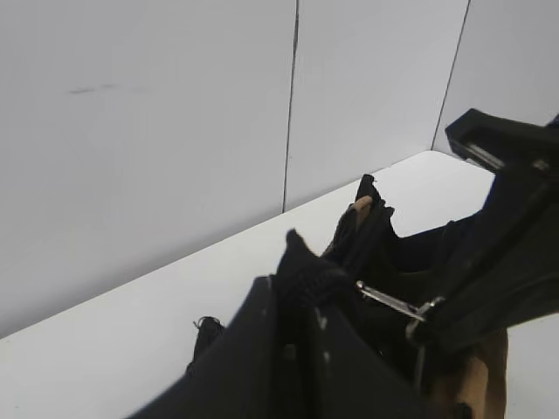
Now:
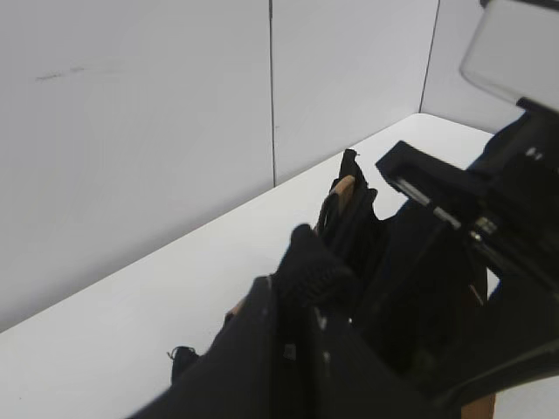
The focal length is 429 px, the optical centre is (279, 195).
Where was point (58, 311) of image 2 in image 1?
[67, 318]
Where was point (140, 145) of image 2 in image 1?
[161, 161]
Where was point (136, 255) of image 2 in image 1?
[146, 268]
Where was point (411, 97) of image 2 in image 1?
[425, 134]
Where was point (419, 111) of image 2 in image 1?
[431, 148]
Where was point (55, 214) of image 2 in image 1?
[73, 222]
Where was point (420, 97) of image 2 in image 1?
[433, 133]
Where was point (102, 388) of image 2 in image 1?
[104, 398]
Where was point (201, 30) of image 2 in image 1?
[229, 56]
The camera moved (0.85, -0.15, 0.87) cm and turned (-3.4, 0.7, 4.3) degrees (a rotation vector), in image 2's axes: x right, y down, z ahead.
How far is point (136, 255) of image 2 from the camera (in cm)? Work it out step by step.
In image 1: (146, 268)
Lens distortion: small
Corrected for the turn = (146, 268) rotated by (3.4, -0.7, -4.3) degrees = (146, 252)
Parallax in x = 146 - 136 = 10 px
Pixels from centre = 146 - 279 = -133 px
Depth = (focal length * move right - pixels from centre * move ahead) / parallax = (429 * 0.85 - (-133) * 0.87) / 10 = (364.65 - (-115.71)) / 10 = 480.36 / 10 = 48.0 cm
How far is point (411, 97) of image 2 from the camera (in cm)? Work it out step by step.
In image 1: (425, 134)
Lens distortion: small
Corrected for the turn = (425, 134) rotated by (3.4, -0.7, -4.3) degrees = (415, 97)
Parallax in x = 415 - 411 = 4 px, too small to triangulate
Depth by eye ~ 78.3 cm
